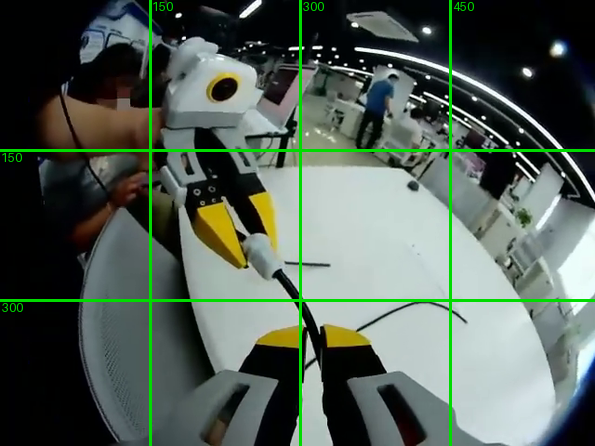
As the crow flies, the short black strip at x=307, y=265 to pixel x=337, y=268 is seven centimetres.
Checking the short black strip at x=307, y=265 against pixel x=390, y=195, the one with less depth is the short black strip at x=307, y=265.
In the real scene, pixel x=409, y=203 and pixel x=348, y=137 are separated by three hundred fifty-four centimetres, point to point.
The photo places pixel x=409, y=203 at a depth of seventy-five centimetres.
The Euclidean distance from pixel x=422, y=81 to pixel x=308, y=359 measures six hundred fifty-four centimetres.
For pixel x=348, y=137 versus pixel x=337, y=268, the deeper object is pixel x=348, y=137.
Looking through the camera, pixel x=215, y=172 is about sixteen centimetres away.
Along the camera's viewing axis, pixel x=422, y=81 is three hundred sixty-five centimetres out.
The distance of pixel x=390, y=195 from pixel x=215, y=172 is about seventy-four centimetres.
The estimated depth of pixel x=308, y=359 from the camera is twenty-seven centimetres.
